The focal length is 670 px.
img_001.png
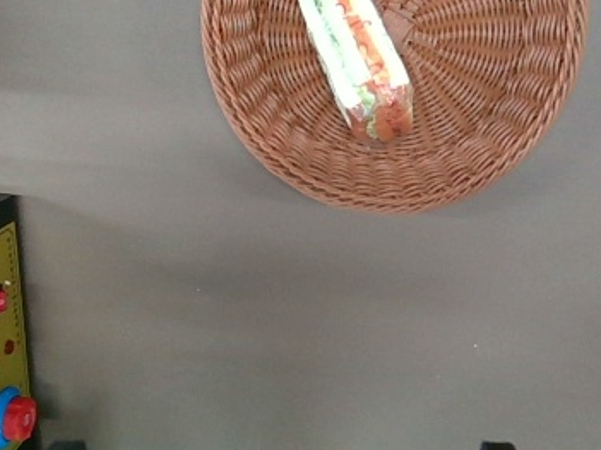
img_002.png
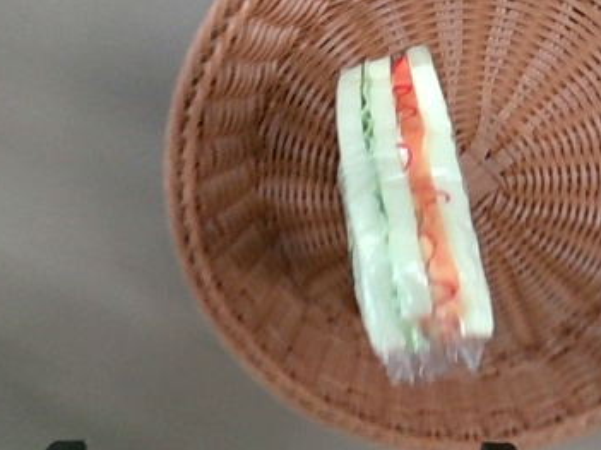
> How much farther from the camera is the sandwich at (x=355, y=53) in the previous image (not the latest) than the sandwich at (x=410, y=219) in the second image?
0.190m.
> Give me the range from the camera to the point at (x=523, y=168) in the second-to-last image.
0.578m.
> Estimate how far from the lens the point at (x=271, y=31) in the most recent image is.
0.322m.
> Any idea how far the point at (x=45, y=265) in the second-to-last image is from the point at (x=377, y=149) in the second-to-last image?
0.342m.
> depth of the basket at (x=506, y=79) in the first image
0.546m.
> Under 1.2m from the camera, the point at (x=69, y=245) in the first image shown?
Yes.
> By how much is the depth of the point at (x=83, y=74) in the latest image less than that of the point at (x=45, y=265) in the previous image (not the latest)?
0.288m.
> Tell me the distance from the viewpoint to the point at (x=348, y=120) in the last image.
0.308m.
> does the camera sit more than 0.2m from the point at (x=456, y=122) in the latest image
Yes.
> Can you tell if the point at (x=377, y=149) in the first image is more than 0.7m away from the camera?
No.
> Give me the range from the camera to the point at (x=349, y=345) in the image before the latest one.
0.650m.
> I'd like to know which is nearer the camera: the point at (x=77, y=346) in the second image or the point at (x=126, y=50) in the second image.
The point at (x=126, y=50) in the second image.
